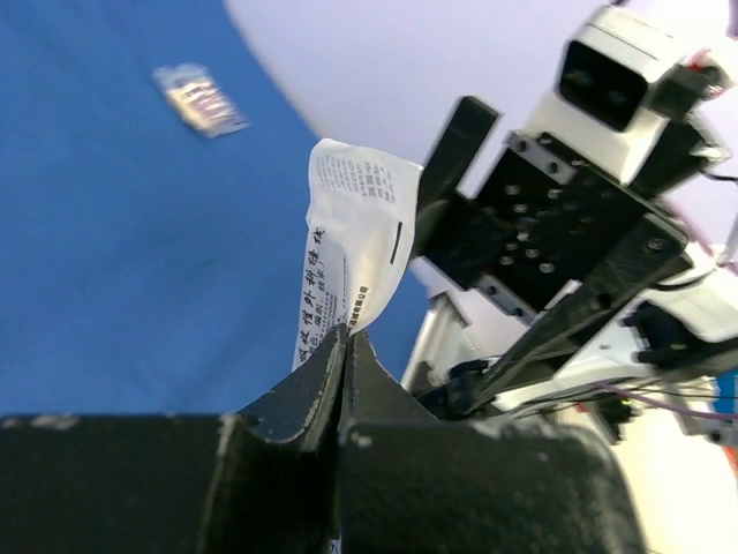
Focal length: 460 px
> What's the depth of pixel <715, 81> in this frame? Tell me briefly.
About 0.197 metres.
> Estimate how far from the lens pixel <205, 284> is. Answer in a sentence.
Pixel <205, 284> sits about 0.520 metres away.
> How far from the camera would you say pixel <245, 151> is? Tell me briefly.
0.666 metres, roughly.
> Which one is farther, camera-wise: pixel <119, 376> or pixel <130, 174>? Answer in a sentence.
My answer is pixel <130, 174>.
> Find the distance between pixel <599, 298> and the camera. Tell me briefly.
About 0.211 metres.
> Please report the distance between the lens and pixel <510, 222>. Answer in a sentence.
It's about 0.252 metres away.
